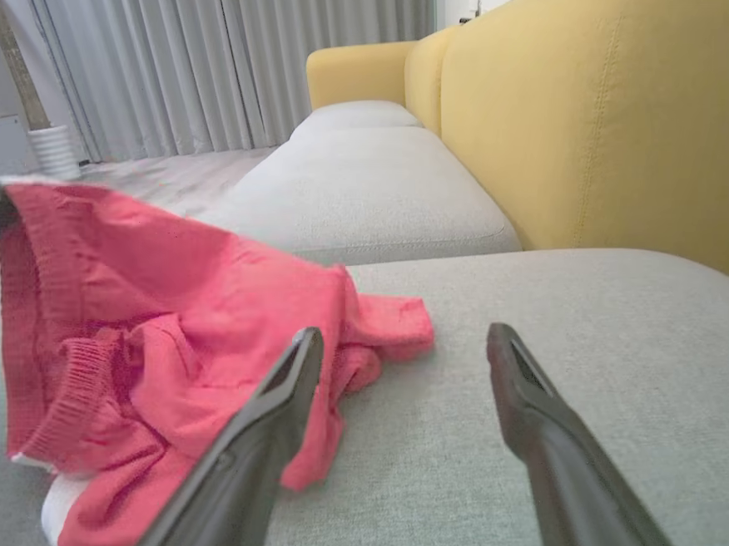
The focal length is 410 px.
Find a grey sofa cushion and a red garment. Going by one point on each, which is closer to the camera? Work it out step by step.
Grey sofa cushion: pixel (363, 196), depth ≈ 68.2 cm
Red garment: pixel (156, 307), depth ≈ 24.6 cm
Comparison: 24.6 < 68.2
Closer: red garment
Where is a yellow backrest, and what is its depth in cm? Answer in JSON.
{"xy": [626, 80], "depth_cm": 47.3}
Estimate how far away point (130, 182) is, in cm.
265.0
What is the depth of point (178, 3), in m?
2.933
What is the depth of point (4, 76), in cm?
259.9
